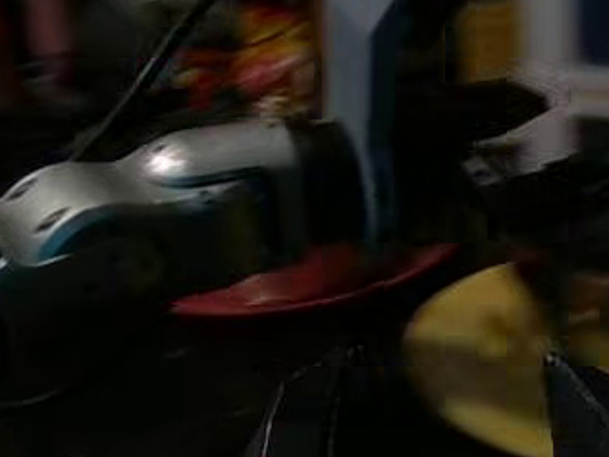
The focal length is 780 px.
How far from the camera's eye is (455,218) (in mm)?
307

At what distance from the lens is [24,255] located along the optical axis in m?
0.238

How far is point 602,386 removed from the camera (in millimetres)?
92

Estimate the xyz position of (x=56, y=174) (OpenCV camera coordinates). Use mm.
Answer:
(-78, -17, 258)

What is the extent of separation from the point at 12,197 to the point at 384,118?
4.84 inches

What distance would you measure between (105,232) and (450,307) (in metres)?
0.206

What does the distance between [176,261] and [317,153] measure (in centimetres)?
6.1

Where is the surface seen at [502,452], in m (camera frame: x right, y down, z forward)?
(0.072, 0.082, 0.276)

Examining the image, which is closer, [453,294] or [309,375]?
[309,375]

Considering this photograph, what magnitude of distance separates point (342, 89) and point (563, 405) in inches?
7.49

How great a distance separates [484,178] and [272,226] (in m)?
0.084

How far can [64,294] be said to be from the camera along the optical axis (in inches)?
9.50

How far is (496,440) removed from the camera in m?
0.279

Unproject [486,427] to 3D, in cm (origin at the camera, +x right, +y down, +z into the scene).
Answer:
(7.0, 7.6, 29.0)

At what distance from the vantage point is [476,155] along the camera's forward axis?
11.87 inches

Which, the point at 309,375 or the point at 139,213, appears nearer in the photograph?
the point at 309,375

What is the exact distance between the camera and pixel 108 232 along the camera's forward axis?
24.5 centimetres

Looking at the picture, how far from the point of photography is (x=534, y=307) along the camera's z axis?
0.294m

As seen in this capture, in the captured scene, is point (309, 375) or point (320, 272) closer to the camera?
point (309, 375)

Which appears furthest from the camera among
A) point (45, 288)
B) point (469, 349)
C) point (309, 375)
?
point (469, 349)

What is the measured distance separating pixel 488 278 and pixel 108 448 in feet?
0.695

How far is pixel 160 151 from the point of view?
0.270m

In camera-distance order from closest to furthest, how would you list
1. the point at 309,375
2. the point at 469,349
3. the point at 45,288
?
the point at 309,375, the point at 45,288, the point at 469,349
